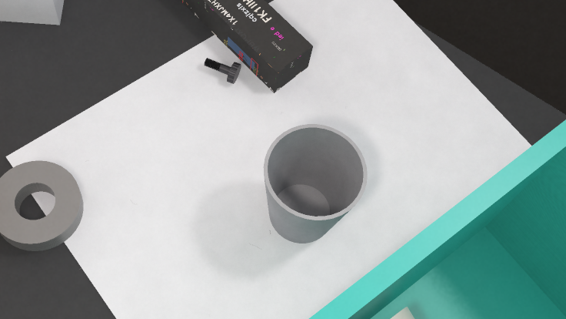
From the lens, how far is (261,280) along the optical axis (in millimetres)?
626

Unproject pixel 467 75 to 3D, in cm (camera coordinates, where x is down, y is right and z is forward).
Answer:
(-7.9, 17.5, 73.1)

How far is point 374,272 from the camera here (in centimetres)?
46.1

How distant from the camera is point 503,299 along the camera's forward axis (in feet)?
2.09

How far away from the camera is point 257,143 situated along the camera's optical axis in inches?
26.65

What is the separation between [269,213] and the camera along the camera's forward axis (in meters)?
0.63

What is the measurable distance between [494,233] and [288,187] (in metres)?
0.18

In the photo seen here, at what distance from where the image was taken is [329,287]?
0.63m

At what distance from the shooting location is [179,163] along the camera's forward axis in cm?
66.1

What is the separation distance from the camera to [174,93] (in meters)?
0.69

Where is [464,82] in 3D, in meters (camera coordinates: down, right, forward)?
(-0.072, 0.172, 0.725)

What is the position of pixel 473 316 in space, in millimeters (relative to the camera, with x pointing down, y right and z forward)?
(127, 155, 629)

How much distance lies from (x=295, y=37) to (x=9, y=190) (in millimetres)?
275

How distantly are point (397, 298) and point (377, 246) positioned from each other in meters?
0.05

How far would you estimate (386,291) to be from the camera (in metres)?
0.48

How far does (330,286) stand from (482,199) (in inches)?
7.27
